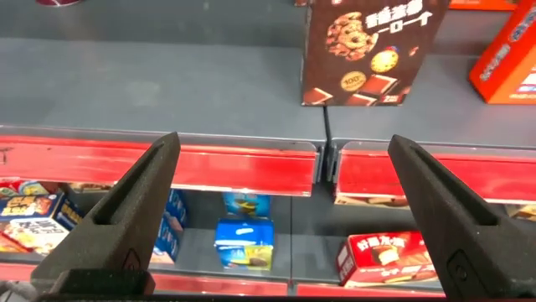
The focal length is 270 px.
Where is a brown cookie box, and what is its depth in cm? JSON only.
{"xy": [369, 39], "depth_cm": 19.5}
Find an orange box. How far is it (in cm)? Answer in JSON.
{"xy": [503, 72], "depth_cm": 22.6}
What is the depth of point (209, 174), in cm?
23.1
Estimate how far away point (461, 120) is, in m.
0.231
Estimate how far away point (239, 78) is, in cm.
27.2
